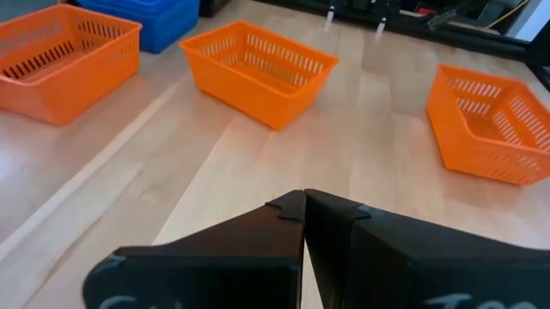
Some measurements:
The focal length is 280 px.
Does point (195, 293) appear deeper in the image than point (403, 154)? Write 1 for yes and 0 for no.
0
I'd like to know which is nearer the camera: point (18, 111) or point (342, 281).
Point (342, 281)
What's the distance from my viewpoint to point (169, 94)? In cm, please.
33.3 centimetres
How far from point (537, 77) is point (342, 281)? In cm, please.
67.3 centimetres
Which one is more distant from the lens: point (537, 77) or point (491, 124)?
Point (537, 77)
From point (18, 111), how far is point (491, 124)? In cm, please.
55.6 centimetres
